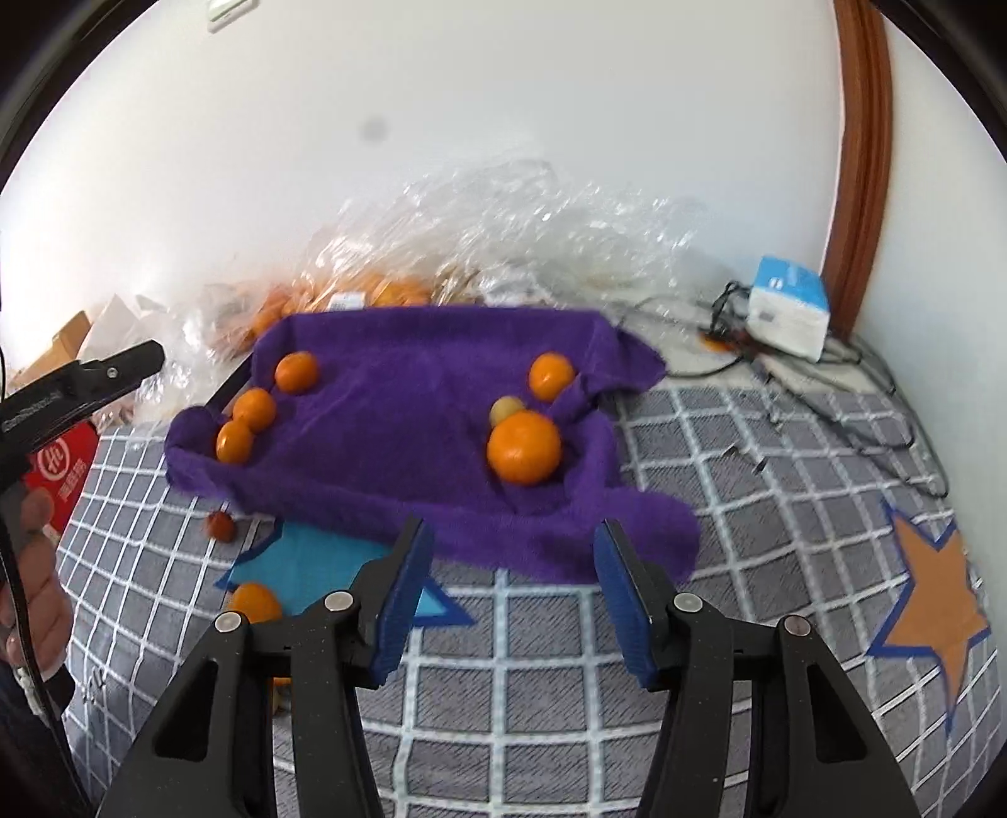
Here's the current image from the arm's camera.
Give me the width of the stray orange located at <526, 447>, please. Measure in centimeters. Answer in a sentence.
Answer:
For the stray orange located at <526, 447>, the width is 4.3 cm.
Which object, the purple towel or the stray orange located at <526, 447>, has more distance to the camera? Answer in a sentence.
Answer:
Between the purple towel and the stray orange located at <526, 447>, the more distant from the lens is the purple towel.
Between the stray orange located at <526, 447> and the tangerine located at <299, 367>, what's the distance, in centimeters? Answer in a sentence.
Answer:
From the stray orange located at <526, 447> to the tangerine located at <299, 367> it is 21.9 cm.
